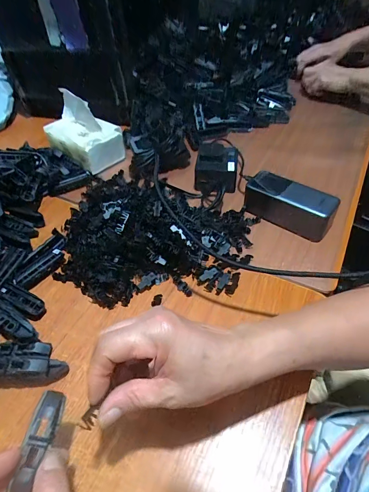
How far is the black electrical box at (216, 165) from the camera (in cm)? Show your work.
Endpoints: (216, 142), (216, 192)
Actual size ≈ 8.5 cm
Apparent size = 192 - 142 = 50 px
Focal length ≈ 310 px
Depth = focal length × actual size / apparent size = 310 × 8.5 / 50 = 52.7 cm
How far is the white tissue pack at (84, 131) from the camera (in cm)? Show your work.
Endpoints: (59, 88), (123, 160)
Actual size ≈ 18.2 cm
Apparent size = √((123 - 59)² + (160 - 88)²) = 96 px
Depth = focal length × actual size / apparent size = 310 × 18.2 / 96 = 58.8 cm
